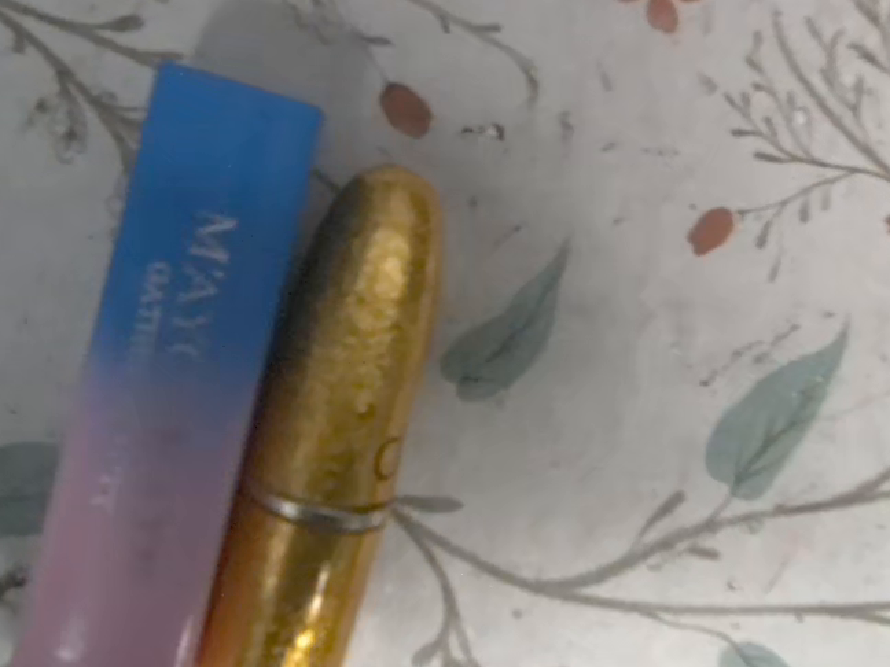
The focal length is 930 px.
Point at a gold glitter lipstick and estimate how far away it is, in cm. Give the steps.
Position in the image: (349, 358)
Endpoints: (247, 457), (392, 495)
Span in pixels = √((392 - 247)² + (495 - 457)²) = 150 px
Real span ≈ 1.8 cm
Distance = focal length × real span / span in pixels = 930 × 1.8 / 150 = 11.2 cm
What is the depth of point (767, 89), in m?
0.142
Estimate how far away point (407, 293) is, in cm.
11.6
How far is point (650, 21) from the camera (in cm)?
13.7
